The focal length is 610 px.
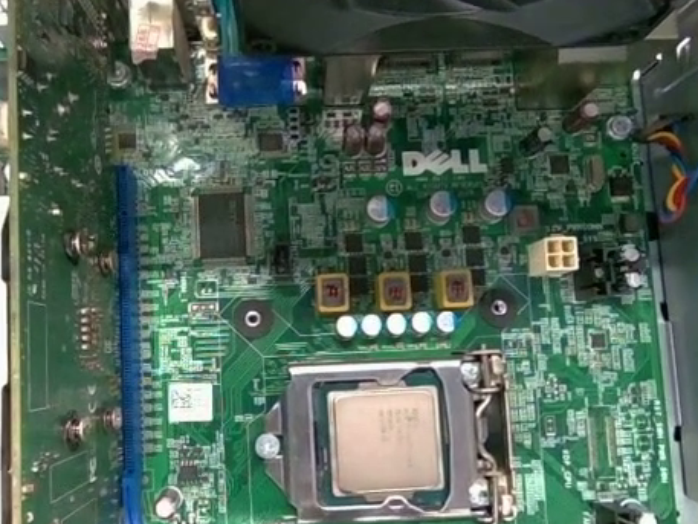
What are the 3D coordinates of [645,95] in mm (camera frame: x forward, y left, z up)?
(206, -95, 53)

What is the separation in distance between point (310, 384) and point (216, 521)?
0.161ft

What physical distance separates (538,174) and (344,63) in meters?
0.072

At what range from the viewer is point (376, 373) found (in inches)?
7.01

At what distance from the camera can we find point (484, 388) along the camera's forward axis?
0.182m

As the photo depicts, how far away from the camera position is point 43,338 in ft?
0.375

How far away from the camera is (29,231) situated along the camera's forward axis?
0.367 feet

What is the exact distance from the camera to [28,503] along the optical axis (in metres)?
0.103

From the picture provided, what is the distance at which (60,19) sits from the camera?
0.137 m

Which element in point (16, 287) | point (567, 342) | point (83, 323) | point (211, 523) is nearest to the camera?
point (16, 287)

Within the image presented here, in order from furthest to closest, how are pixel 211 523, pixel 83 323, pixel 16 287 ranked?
pixel 211 523
pixel 83 323
pixel 16 287

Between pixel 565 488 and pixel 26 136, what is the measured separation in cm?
17.2

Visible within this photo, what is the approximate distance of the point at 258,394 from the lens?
0.177 meters

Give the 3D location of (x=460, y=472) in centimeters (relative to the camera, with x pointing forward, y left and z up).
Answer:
(17.6, -3.3, -6.2)

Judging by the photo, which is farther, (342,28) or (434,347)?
(434,347)

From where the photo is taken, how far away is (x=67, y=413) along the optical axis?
0.123m

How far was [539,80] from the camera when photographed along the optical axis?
0.621 feet

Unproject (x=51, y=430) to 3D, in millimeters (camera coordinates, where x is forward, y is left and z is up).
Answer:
(114, 60, -34)

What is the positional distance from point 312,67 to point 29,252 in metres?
0.112

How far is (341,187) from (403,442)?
8.0 centimetres

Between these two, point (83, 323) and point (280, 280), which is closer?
point (83, 323)

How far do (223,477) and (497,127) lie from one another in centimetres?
13.8

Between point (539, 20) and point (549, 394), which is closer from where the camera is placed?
point (539, 20)
